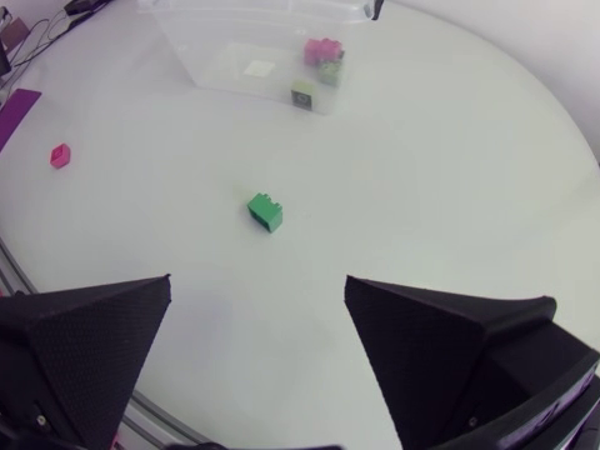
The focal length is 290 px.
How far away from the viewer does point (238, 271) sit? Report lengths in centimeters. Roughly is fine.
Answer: ~29 centimetres.
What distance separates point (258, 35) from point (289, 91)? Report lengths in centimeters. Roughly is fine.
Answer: ~10 centimetres.
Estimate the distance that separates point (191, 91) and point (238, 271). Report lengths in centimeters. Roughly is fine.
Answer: ~30 centimetres.
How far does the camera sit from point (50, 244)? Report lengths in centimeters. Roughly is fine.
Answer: ~30 centimetres.
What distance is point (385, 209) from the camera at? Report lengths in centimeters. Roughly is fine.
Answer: ~32 centimetres.
